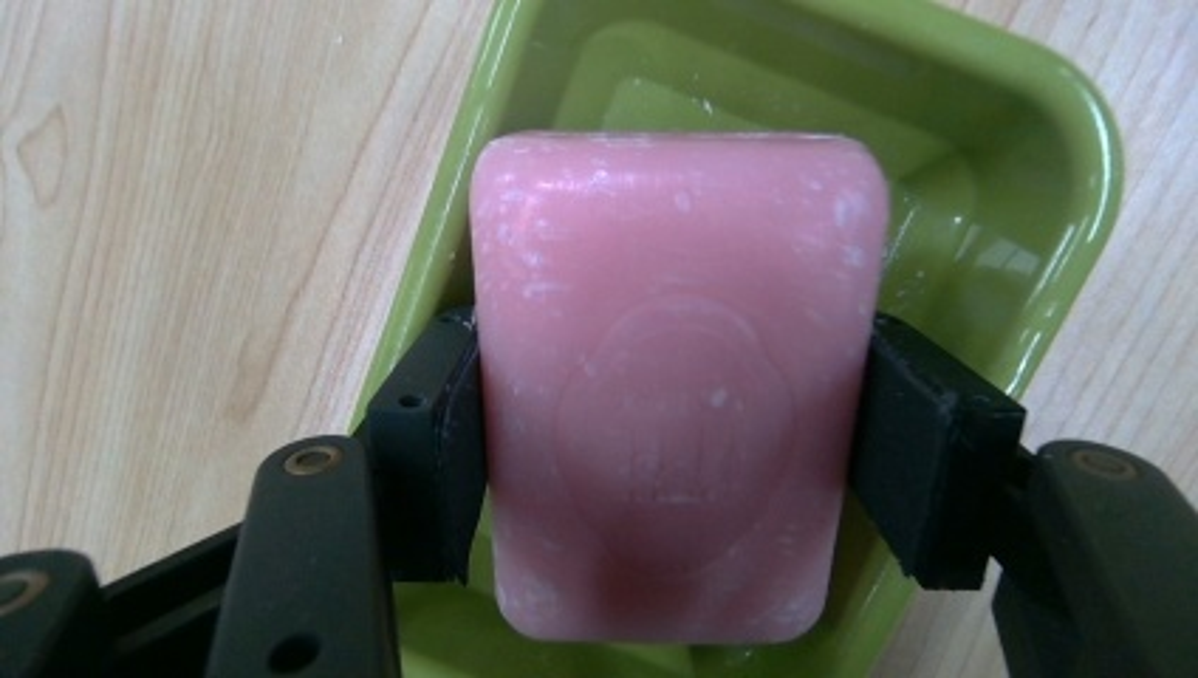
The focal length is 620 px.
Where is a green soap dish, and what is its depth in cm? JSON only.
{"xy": [984, 122], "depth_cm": 9.1}
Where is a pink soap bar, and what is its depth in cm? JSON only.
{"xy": [679, 247], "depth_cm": 6.9}
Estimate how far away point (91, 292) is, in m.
0.14
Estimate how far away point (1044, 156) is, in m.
0.09
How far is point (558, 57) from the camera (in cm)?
9.8
